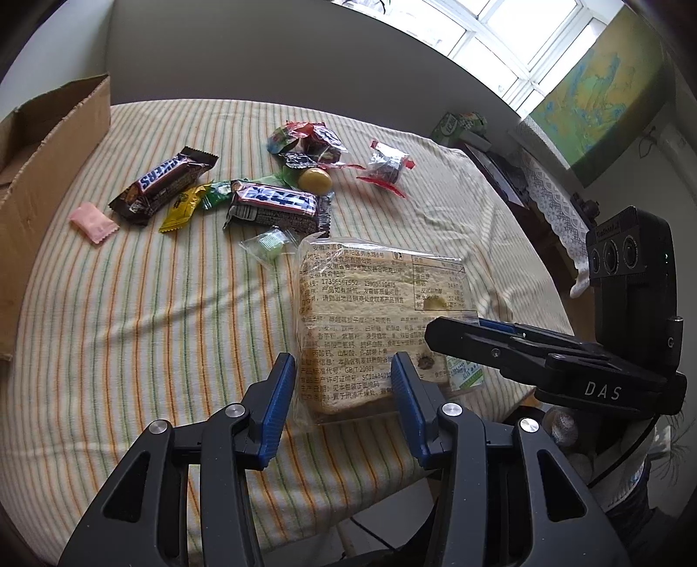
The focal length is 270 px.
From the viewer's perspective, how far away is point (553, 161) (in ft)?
3.421

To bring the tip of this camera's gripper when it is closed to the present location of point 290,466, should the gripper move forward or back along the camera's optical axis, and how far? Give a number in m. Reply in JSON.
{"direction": "back", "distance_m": 0.022}

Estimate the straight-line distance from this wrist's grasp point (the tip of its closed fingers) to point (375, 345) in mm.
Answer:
20

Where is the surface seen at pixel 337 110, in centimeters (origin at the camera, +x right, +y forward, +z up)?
(-1.8, 69.1, 54.7)

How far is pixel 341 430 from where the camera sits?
0.129 metres

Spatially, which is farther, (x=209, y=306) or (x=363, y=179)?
(x=363, y=179)

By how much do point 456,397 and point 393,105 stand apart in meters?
0.877

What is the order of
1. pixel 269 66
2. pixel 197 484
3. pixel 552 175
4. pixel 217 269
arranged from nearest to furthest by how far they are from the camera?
pixel 197 484 < pixel 217 269 < pixel 269 66 < pixel 552 175

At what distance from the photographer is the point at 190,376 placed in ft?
0.368

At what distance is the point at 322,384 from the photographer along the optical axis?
107 mm

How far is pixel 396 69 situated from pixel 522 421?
34.85 inches

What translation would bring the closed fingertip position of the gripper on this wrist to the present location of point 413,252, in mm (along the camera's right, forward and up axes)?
(40, 20, 56)

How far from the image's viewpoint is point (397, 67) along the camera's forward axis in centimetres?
58.9

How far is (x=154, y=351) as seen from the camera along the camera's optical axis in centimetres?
10.9

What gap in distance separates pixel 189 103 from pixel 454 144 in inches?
33.96

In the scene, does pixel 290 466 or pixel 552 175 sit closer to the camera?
pixel 290 466

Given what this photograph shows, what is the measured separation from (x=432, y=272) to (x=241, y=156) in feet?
0.621

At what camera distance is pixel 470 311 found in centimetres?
15.6

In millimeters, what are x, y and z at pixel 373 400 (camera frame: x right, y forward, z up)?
(13, 112, -49)

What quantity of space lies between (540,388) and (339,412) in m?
0.085

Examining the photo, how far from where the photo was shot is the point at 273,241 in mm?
161

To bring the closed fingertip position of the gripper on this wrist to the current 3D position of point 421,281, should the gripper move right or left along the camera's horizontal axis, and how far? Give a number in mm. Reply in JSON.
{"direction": "right", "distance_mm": 43}

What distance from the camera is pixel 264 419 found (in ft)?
0.234

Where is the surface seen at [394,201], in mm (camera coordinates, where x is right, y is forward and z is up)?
(52, 262, 90)

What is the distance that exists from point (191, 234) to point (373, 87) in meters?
0.780

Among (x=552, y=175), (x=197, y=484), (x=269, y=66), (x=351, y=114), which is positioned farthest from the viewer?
(x=552, y=175)

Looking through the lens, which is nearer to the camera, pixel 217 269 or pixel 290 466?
pixel 290 466
